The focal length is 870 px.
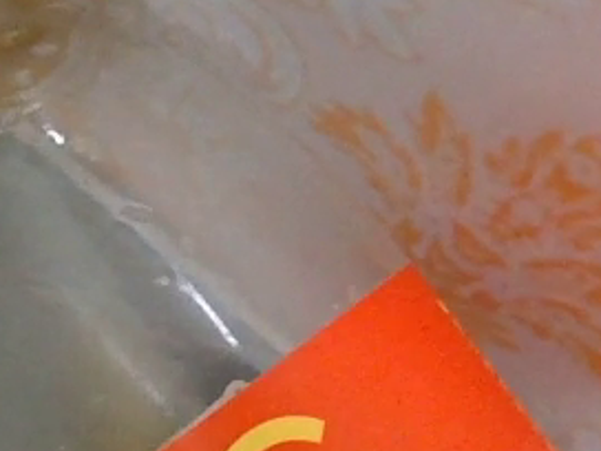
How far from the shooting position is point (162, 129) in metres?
0.10

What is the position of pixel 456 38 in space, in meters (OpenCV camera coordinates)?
(0.019, -0.022, 0.108)

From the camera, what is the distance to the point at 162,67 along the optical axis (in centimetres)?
10.6

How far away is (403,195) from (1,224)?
0.06m

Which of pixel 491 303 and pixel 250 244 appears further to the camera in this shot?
pixel 491 303

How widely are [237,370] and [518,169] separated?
51 mm

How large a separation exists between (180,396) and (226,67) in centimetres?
6.0

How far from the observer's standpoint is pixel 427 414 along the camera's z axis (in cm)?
8.6

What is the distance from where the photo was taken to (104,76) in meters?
0.10

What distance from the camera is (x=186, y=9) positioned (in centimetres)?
12.8

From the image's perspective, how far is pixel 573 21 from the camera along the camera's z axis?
0.10 metres

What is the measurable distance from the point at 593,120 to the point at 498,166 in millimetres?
15

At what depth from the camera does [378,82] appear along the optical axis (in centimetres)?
11.8

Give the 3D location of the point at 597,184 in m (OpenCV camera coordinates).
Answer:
(0.037, -0.005, 0.109)

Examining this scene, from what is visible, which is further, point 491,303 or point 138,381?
point 491,303

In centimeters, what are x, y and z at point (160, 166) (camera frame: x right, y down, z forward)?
(-1.5, -0.6, 9.6)

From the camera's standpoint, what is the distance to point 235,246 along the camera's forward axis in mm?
92

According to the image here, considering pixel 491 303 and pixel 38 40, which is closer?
pixel 38 40

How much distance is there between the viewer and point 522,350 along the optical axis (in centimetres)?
13.5

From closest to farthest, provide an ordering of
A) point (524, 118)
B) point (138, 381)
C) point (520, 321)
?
point (138, 381), point (524, 118), point (520, 321)

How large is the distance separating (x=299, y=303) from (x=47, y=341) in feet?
0.09

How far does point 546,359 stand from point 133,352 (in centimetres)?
7.2

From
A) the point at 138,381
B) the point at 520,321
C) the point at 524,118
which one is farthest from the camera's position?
the point at 520,321
